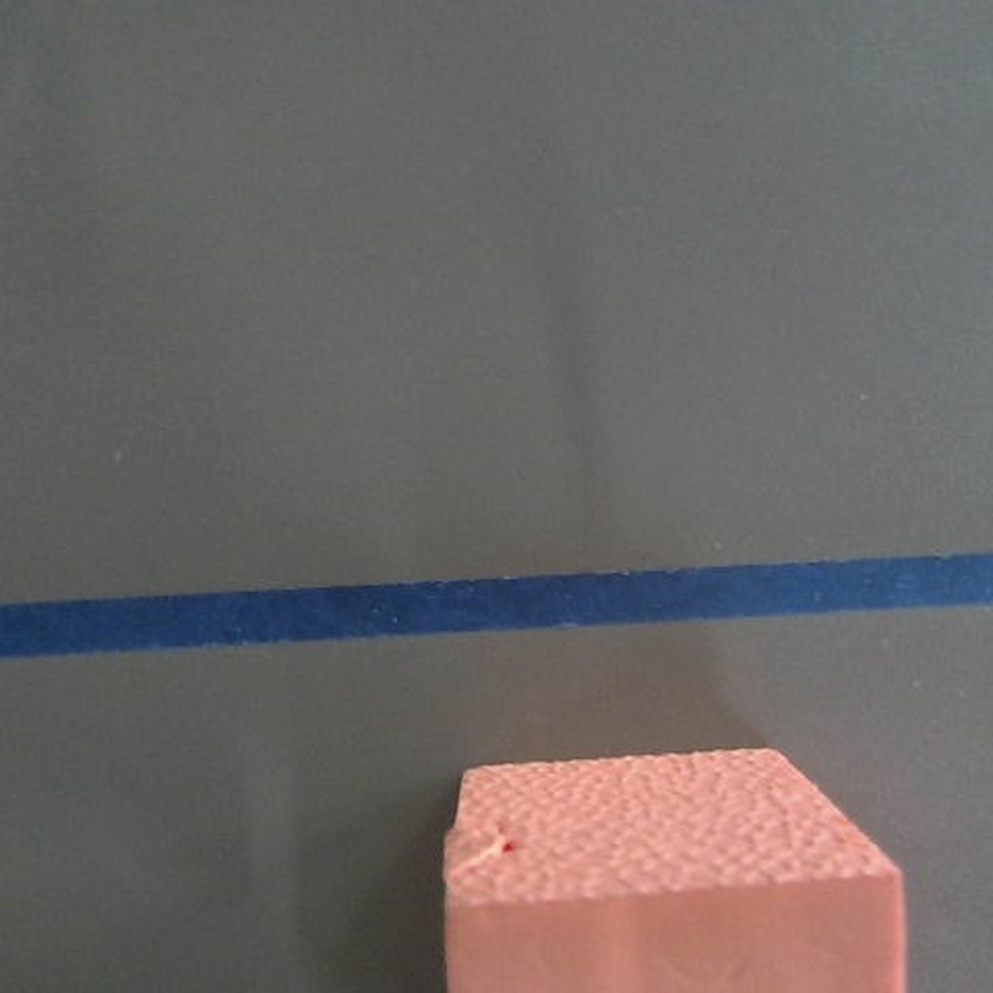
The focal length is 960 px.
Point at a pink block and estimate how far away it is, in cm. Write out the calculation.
Pixel: (702, 869)
Endpoints: (445, 870), (896, 870)
Apparent size = 896 − 445 = 451 px
Actual size ≈ 6.0 cm
Depth = focal length × actual size / apparent size = 960 × 6.0 / 451 = 12.8 cm
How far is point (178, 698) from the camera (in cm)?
17.8
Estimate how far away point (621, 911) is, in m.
0.121
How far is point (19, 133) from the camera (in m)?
0.176
